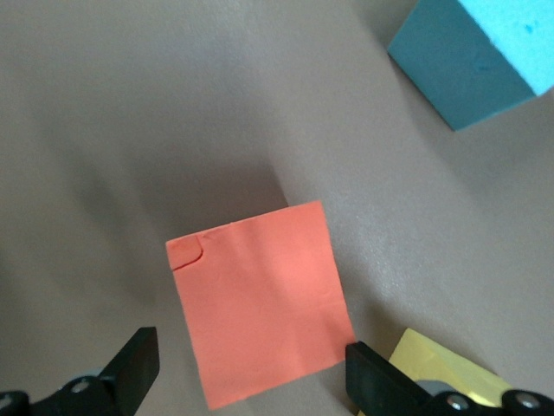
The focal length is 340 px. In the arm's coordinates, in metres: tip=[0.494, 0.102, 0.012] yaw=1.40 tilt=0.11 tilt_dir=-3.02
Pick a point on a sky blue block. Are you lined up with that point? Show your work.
Sky blue block: pixel (478, 56)
Where the gripper would land: (256, 331)
Gap right in the image ≈ 0.092 m
Gap up in the image ≈ 0.119 m
Image right, in the arm's axes = (cos(yaw), sin(yaw)) = (cos(1.40), sin(1.40)) = (0.170, 0.985)
Image up, in the arm's axes = (-sin(yaw), cos(yaw)) = (-0.985, 0.170)
Move = gap right × image right + gap up × image up = 0.092 × (0.170, 0.985) + 0.119 × (-0.985, 0.170) = (-0.102, 0.111) m
Goal = tip + move = (0.494, 0.102) + (-0.102, 0.111) = (0.392, 0.213) m
Distance to move = √((-0.102)² + 0.111²) = 0.151 m
Lined up (within 0.02 m)? 0.151 ≥ 0.02, so no
